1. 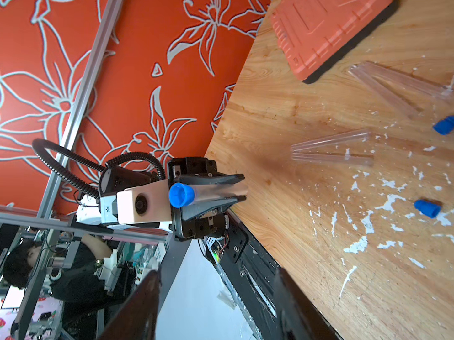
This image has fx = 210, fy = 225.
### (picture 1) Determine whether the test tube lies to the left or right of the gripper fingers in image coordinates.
Right

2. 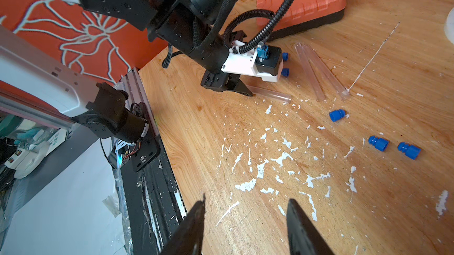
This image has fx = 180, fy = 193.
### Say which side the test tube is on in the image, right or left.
Right

